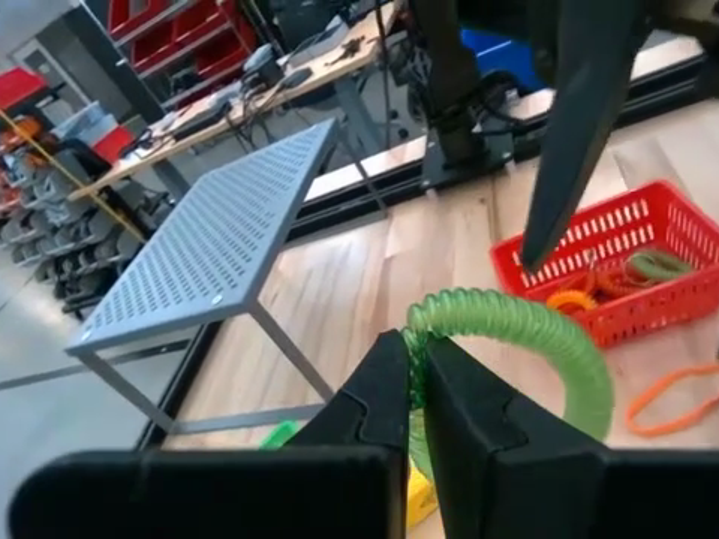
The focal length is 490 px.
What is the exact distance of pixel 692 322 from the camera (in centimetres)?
34.6

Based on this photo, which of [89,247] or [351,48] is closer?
[351,48]

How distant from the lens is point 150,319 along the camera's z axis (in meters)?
0.426

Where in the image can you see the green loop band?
(516,337)

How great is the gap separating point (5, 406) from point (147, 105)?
119.09 inches

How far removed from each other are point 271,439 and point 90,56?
524.6 cm

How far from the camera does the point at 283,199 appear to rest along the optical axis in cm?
48.1

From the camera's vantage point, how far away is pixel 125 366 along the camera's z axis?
2.519m

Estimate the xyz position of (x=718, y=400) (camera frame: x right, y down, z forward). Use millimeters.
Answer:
(229, 84, 301)

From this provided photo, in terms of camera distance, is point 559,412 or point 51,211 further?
point 51,211

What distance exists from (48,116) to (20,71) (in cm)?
25.6

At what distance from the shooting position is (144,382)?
2.313 meters

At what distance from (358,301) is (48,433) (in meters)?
2.501

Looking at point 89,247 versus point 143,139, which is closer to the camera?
point 143,139

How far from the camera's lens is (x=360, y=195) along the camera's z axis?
741mm

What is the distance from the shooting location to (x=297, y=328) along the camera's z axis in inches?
23.06

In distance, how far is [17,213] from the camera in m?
2.791

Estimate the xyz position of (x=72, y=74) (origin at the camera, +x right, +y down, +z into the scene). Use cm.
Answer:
(-259.0, -176.6, 442.1)
